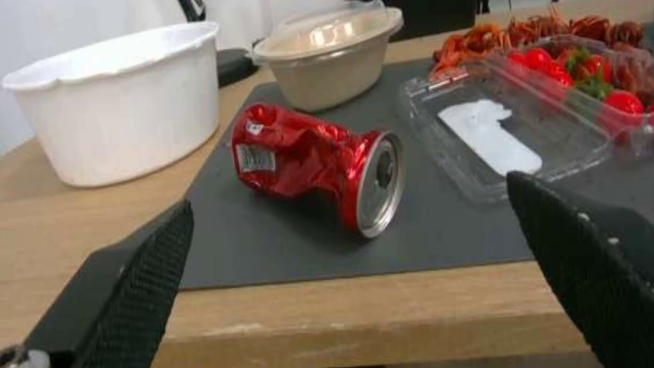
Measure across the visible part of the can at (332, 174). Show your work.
Physical size: about 13.2 cm
Edges: (231, 151), (403, 191)
Apparent size = sqrt((403 - 231)^2 + (191 - 151)^2) = 177 px
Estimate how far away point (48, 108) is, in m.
0.343
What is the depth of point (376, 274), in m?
0.213
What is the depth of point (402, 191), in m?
0.276
